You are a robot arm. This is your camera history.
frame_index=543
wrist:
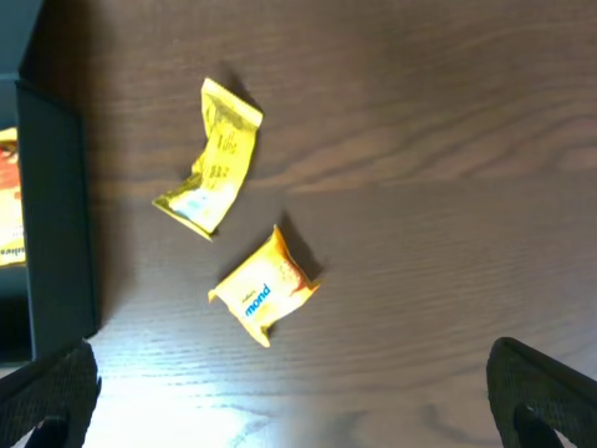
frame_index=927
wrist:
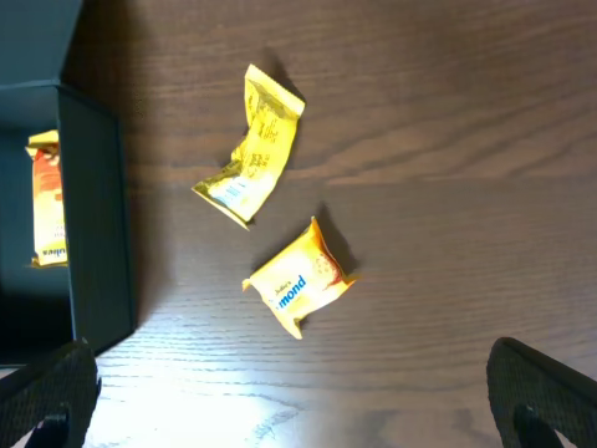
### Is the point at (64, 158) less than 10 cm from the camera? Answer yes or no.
no

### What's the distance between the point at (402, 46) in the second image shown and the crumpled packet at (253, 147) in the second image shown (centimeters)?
about 14.7 cm

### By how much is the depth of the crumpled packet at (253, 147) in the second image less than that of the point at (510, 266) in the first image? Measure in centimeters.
4.7 cm

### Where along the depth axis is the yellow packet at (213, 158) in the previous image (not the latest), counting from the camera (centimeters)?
about 29.1 cm

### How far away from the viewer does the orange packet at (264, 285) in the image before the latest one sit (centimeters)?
about 30.1 cm

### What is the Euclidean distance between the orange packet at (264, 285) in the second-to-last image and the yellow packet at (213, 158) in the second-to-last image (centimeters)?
about 10.0 cm

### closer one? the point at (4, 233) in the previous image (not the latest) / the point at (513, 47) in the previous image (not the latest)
the point at (4, 233) in the previous image (not the latest)

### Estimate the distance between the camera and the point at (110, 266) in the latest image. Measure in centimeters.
about 29.9 cm

